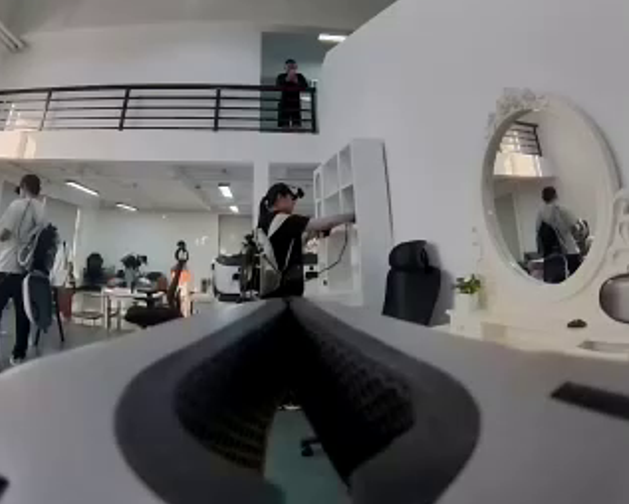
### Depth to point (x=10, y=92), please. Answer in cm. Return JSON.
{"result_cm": 300}

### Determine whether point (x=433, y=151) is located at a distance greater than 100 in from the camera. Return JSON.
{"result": false}

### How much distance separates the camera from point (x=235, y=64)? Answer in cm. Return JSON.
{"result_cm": 377}

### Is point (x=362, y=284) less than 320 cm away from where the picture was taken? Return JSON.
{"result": true}

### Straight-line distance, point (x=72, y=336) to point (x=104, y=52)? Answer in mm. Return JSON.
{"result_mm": 4186}

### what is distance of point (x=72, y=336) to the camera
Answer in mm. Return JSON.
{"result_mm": 2936}

